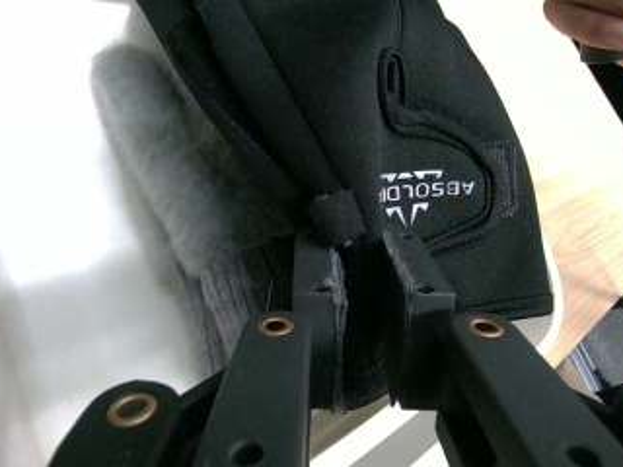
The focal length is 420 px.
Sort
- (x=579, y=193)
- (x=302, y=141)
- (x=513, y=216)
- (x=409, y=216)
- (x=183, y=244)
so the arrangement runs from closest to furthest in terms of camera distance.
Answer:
(x=302, y=141) < (x=409, y=216) < (x=513, y=216) < (x=183, y=244) < (x=579, y=193)

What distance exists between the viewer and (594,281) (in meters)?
0.384

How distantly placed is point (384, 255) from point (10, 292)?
148 mm

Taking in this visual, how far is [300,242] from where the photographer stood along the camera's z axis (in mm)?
97

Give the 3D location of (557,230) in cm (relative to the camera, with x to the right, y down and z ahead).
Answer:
(22.7, -0.3, 38.4)

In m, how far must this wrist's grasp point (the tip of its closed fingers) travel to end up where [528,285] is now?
0.074

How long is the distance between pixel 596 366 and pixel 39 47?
1.613 metres

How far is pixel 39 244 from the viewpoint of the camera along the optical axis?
0.561ft

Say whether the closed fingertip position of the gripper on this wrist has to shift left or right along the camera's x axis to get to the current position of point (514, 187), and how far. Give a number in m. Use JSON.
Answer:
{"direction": "right", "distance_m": 0.058}

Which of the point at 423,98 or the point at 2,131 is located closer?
the point at 423,98

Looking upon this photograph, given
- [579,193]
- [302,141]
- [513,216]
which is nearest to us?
[302,141]

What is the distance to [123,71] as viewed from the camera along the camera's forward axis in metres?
0.210

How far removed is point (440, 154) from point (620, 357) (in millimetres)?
1686

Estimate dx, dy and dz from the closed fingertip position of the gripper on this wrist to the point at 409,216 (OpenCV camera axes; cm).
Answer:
(1.6, -1.1, 0.7)

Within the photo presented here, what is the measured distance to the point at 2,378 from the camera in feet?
0.490

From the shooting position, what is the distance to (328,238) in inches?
3.72

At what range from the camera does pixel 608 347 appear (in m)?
1.390

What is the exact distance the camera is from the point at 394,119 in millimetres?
118

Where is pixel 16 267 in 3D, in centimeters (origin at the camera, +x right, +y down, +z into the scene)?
(-11.5, 1.3, 16.4)

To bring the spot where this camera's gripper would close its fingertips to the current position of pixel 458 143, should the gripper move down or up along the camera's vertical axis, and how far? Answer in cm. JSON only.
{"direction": "up", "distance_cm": 3.5}

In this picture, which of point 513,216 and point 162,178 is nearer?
point 513,216

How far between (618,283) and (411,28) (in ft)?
1.311

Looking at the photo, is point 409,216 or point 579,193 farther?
point 579,193

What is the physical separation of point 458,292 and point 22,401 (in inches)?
6.11

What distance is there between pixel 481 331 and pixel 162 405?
0.053m

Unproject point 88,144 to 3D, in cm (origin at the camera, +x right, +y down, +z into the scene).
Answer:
(-10.3, -4.1, 19.5)

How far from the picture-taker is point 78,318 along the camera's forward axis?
168 mm
